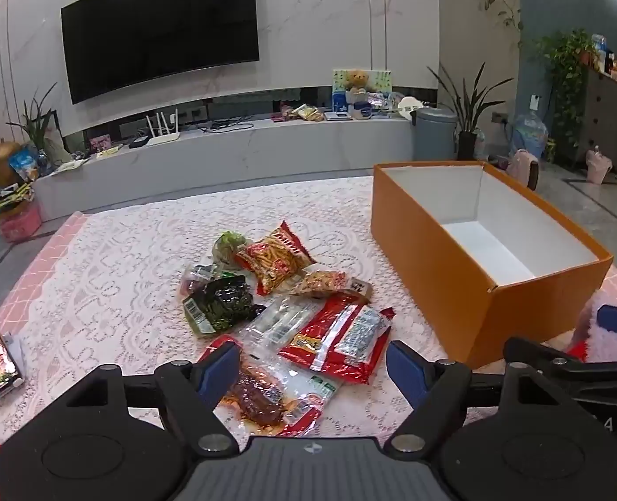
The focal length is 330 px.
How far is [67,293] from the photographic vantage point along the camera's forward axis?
434mm

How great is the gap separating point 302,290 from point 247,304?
0.222ft

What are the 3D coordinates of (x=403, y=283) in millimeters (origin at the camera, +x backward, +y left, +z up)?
(-417, -125, -43)

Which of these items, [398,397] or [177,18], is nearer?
[398,397]

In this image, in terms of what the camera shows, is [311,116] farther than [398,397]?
Yes

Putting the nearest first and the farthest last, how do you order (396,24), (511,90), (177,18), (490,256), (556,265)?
(556,265)
(490,256)
(177,18)
(396,24)
(511,90)

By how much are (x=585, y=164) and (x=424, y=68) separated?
5.610 ft

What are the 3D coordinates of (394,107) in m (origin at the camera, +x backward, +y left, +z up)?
(-1.881, -0.532, 0.907)

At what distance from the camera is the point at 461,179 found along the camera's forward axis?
0.510 meters

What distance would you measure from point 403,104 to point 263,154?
90.9 cm

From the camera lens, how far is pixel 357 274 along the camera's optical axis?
0.448m

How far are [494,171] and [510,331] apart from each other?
1.031 ft

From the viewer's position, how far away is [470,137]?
1.945 m

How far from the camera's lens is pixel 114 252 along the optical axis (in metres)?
0.534

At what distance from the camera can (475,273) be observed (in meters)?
0.258

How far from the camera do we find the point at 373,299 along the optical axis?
1.327 ft

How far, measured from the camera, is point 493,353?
289 mm

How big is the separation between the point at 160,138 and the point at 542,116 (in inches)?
112.95

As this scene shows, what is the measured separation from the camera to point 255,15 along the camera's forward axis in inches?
58.80

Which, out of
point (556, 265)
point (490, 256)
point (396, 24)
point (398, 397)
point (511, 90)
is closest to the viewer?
point (398, 397)

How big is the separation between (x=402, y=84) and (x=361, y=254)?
1.909 metres

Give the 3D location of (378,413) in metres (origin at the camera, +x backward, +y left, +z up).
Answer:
(-0.271, -0.065, -0.150)
